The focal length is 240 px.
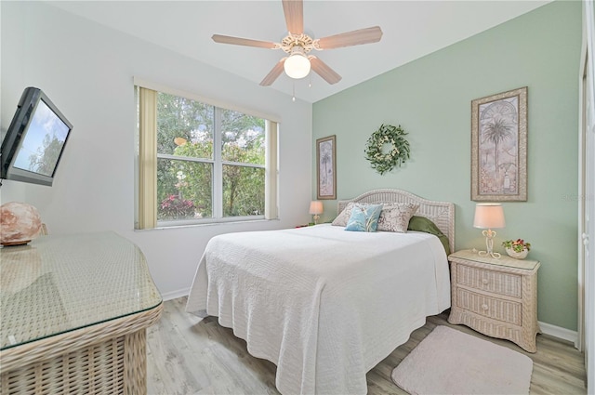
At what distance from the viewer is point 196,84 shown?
3.09 m

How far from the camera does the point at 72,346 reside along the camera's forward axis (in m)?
0.48

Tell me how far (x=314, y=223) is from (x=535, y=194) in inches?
108

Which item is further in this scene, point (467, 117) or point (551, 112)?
point (467, 117)

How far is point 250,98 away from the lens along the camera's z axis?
11.8ft

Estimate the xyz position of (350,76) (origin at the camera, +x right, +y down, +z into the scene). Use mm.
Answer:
(768, -1768, 3553)

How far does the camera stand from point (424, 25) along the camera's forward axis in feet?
8.27

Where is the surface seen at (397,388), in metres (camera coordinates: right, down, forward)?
(0.62, 1.19, 1.51)

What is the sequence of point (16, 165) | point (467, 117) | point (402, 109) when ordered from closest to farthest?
point (16, 165) → point (467, 117) → point (402, 109)

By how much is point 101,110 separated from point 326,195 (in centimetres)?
319

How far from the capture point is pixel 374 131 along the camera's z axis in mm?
3551

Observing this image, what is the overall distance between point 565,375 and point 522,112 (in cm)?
212

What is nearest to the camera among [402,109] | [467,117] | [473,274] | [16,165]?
[16,165]

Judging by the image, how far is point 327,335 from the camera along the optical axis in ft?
4.06

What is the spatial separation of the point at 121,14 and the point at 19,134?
173cm

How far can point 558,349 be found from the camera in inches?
74.8

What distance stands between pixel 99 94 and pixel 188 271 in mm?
2143

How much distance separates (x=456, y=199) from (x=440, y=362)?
5.65 feet

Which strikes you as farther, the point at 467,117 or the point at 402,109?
the point at 402,109

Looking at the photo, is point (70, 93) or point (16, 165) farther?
point (70, 93)

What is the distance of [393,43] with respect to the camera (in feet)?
9.14

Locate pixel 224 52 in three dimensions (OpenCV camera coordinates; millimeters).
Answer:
(-891, -1770, 2965)

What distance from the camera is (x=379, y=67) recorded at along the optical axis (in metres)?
3.29
